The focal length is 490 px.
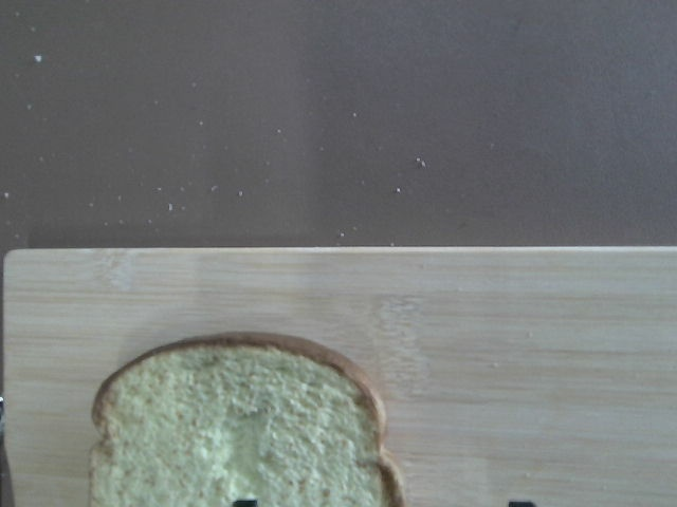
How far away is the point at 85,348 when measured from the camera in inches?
7.80

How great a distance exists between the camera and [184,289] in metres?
0.192

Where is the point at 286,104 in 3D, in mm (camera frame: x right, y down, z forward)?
(-22, -61, 201)

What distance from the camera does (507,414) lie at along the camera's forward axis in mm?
175

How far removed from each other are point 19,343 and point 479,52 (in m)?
0.220

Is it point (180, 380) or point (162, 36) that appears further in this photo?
point (162, 36)

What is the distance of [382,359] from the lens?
181mm

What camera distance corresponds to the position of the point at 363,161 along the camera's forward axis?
196 millimetres

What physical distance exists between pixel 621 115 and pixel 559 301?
0.075 metres

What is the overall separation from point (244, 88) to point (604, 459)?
196 mm

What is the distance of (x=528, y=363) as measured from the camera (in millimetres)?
173

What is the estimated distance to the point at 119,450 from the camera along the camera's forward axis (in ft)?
0.599

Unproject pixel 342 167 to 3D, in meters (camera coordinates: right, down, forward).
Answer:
(0.001, -0.034, 0.198)

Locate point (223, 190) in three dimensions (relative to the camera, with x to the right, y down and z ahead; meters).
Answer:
(-0.049, -0.026, 0.205)

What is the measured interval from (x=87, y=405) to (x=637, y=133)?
238 mm

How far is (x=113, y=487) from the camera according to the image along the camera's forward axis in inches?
7.20

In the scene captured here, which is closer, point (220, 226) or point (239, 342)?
point (239, 342)

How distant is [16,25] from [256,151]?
0.418 ft

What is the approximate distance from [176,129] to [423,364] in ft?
0.459

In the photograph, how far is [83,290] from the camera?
198 millimetres

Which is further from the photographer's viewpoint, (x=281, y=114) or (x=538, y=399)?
(x=281, y=114)
